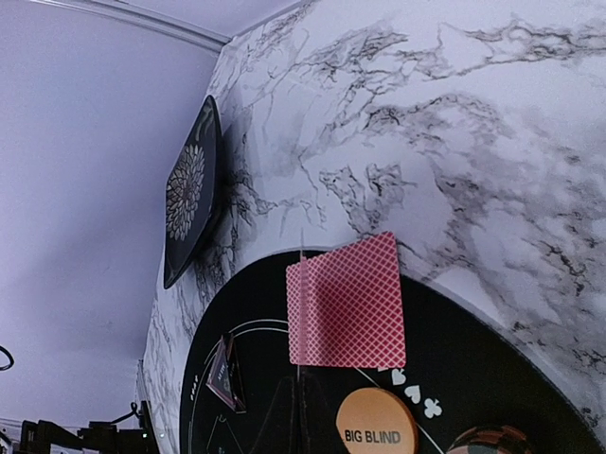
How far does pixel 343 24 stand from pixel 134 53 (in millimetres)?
466

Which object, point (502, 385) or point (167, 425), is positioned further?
point (167, 425)

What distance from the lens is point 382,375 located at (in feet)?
0.444

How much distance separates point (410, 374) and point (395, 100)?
5.33 inches

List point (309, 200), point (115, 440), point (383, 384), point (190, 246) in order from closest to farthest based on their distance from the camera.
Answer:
point (383, 384), point (309, 200), point (190, 246), point (115, 440)

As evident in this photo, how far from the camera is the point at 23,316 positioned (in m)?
0.514

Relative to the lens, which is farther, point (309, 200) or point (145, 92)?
point (145, 92)

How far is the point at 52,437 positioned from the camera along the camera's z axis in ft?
0.684

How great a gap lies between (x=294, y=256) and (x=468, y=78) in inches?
5.74

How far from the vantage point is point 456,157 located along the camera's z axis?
0.127 meters

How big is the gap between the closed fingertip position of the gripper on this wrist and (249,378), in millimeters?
158

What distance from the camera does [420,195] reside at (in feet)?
0.460

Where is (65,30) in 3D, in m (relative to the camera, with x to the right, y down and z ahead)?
(-0.416, -0.351, 0.417)

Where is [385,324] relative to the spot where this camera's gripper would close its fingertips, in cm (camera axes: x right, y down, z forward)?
(4.0, -0.6, 4.6)

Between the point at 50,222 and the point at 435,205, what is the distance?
2.100ft

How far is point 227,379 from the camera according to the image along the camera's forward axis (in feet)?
0.805

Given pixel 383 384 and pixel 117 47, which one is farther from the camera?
pixel 117 47

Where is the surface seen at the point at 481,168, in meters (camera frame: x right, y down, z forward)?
(0.075, -0.022, 0.116)

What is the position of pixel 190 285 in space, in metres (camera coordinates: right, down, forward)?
(-0.132, 0.077, 0.394)

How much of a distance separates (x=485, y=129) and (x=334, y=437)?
124 millimetres

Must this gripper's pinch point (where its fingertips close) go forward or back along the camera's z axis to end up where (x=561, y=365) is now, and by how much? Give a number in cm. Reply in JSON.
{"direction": "back", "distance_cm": 1.8}

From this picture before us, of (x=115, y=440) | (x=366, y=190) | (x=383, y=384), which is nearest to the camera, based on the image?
(x=383, y=384)

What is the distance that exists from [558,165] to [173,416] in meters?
0.512

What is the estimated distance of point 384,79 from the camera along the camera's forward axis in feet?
0.560

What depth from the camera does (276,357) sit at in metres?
0.207

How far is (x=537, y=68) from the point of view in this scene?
9.6 centimetres

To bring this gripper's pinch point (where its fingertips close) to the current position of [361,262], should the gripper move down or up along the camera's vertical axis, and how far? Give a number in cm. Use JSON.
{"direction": "up", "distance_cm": 3.3}
